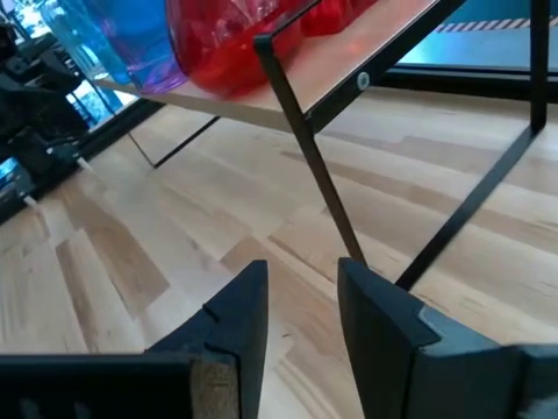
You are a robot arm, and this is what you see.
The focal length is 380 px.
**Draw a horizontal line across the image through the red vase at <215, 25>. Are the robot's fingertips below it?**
Yes

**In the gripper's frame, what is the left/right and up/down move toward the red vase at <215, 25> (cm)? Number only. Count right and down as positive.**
[-3.7, -7.7]

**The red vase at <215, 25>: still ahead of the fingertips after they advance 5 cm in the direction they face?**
Yes

